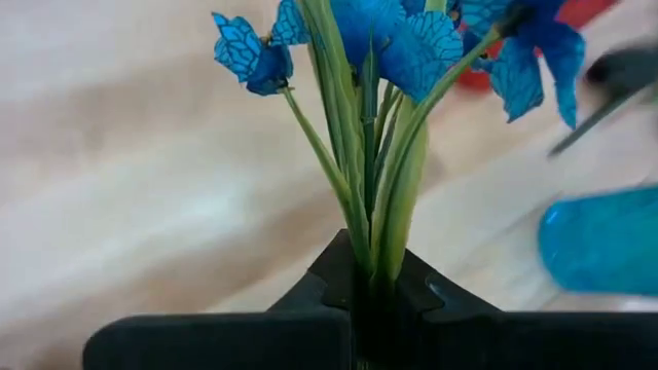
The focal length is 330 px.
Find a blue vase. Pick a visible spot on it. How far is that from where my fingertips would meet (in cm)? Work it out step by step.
Where the fingertips would meet: pixel (363, 246), depth ≈ 11.0 cm
Blue vase: pixel (597, 229), depth ≈ 18.7 cm
Ahead = object depth - fingertip depth = 18.7 - 11.0 = 7.7 cm
Right of the fingertips ≈ 14.1 cm
Down from the fingertips ≈ 0.5 cm
Total distance = sqrt(ahead^2 + right^2 + down^2) = sqrt(7.7^2 + 14.1^2 + 0.5^2) = 16.1 cm
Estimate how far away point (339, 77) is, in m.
0.084
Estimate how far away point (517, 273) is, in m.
0.217
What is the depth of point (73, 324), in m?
0.152
